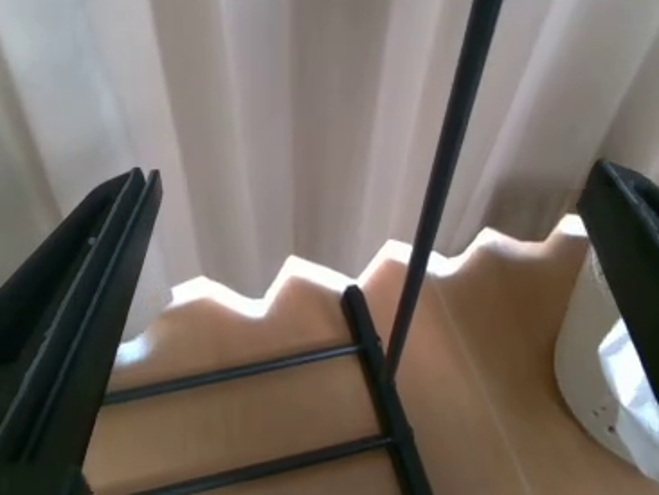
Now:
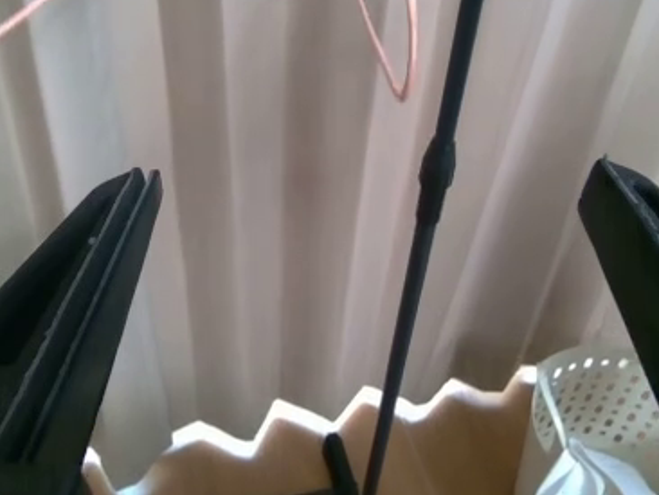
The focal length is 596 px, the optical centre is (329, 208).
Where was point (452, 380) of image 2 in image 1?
[487, 230]
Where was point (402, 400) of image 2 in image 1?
[434, 255]
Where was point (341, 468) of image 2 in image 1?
[362, 323]
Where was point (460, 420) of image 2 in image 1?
[494, 271]
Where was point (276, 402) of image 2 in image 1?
[289, 259]
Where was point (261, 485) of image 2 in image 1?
[274, 337]
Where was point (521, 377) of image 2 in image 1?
[566, 227]
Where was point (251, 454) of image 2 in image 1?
[261, 312]
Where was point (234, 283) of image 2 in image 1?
[229, 102]
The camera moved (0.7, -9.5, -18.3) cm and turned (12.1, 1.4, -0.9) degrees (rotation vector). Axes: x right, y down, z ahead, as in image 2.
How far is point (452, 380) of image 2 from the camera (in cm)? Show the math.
In image 1: (487, 230)
Lens distortion: small
Corrected for the turn = (487, 230) rotated by (-12.1, -1.4, 0.9) degrees = (475, 361)
Shift in x = 475 - 452 = 23 px
Pixels from centre = 475 - 329 = 146 px
Depth = (focal length * move right - pixels from centre * move ahead) / shift = (596 * 0.7 - 146 * (-18.3)) / 23 = (417.2 - (-2671.8)) / 23 = 3089 / 23 = 134.3 cm
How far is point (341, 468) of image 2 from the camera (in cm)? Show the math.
In image 1: (362, 323)
Lens distortion: small
Corrected for the turn = (362, 323) rotated by (-12.1, -1.4, 0.9) degrees = (346, 461)
Shift in y = 461 - 468 = -7 px, too small to triangulate
Estimated depth: about 116.7 cm
